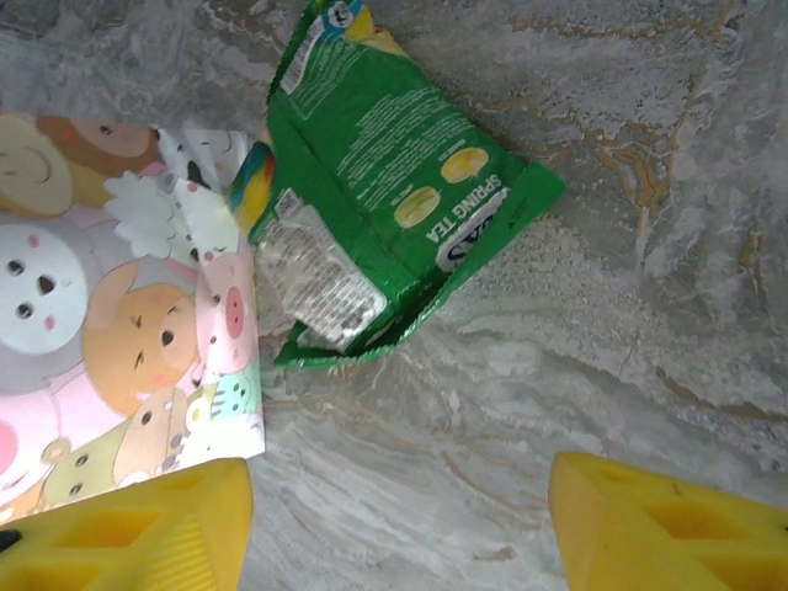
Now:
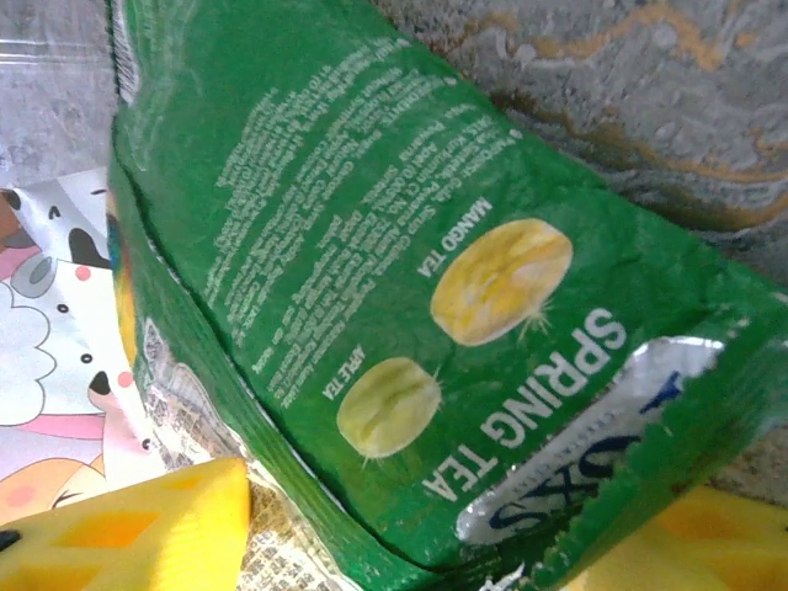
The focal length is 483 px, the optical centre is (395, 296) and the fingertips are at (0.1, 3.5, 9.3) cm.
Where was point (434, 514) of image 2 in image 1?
[428, 250]
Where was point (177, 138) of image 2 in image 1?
[333, 106]
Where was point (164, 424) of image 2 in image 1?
[278, 241]
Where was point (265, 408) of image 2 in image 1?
[359, 213]
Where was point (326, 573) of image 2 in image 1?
[365, 295]
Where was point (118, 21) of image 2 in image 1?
[304, 54]
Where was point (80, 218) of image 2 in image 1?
[194, 155]
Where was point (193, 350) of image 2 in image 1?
[320, 196]
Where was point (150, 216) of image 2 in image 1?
[306, 138]
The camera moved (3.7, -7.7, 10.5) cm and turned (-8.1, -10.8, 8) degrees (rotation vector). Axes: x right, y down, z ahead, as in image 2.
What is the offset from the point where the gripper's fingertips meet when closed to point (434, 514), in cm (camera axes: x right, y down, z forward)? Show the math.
In image 1: (428, 250)
Lens distortion: small
Without the rotation = (428, 250) rotated by (8.1, 10.8, -8) degrees = (511, 166)
Disparity in y = 166 - 514 = -348 px
Pixels from centre = 166 - 296 = -130 px
Depth = (focal length * move down - pixels from centre * move ahead) / disparity = (483 * (-7.7) - (-130) * 10.5) / (-348) = (-3719.1 - (-1365)) / (-348) = -2354.1 / (-348) = 6.8 cm
Right of the camera = (x - centre x) * depth / focal length = (434 - 395) * 6.8 / 483 = 0.5 cm
Down from the camera = (y - centre y) * depth / focal length = (514 - 296) * 6.8 / 483 = 3.1 cm
Offset = (right, down, depth) - fingertips = (0.5, 3.1, 6.8) - (0.1, 3.5, 9.3) = (0.4, -0.4, -2.5) cm
Would closing now pinch that exact spot? maybe
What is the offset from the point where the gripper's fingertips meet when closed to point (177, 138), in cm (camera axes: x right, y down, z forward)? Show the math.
In image 1: (333, 106)
Lens distortion: small
Without the rotation = (333, 106) rotated by (8.1, 10.8, -8) degrees = (391, 30)
Disparity in x = 391 - 177 = 214 px
Pixels from centre = 391 - 395 = -4 px
Depth = (focal length * move right - pixels from centre * move ahead) / disparity = (483 * 3.7 - (-4) * 10.5) / 214 = (1787.1 - (-42)) / 214 = 1829.1 / 214 = 8.5 cm
Right of the camera = (x - centre x) * depth / focal length = (177 - 395) * 8.5 / 483 = -3.8 cm
Down from the camera = (y - centre y) * depth / focal length = (138 - 296) * 8.5 / 483 = -2.8 cm
Offset = (right, down, depth) - fingertips = (-3.8, -2.8, 8.5) - (0.1, 3.5, 9.3) = (-3.9, -6.3, -0.8) cm
Would closing now pinch that exact spot? no
